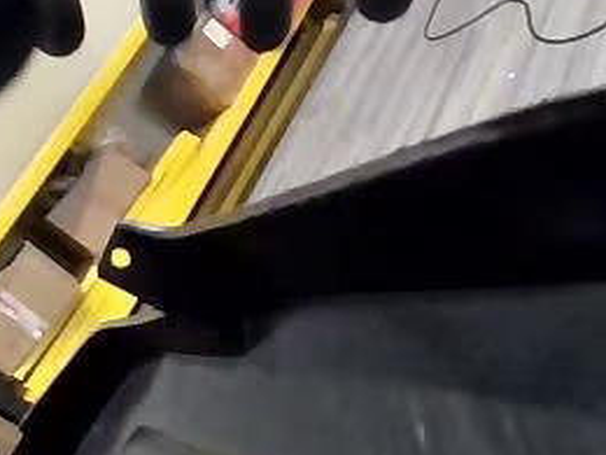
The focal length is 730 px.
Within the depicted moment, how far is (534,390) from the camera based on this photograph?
7.26 inches

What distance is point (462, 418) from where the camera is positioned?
0.631 feet

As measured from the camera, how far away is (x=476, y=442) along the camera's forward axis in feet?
0.61

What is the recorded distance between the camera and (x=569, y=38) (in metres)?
1.23

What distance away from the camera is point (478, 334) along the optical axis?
0.20 m

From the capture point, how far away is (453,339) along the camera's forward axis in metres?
0.21

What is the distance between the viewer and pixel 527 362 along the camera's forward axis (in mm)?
189

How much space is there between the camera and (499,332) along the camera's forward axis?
19.9 cm
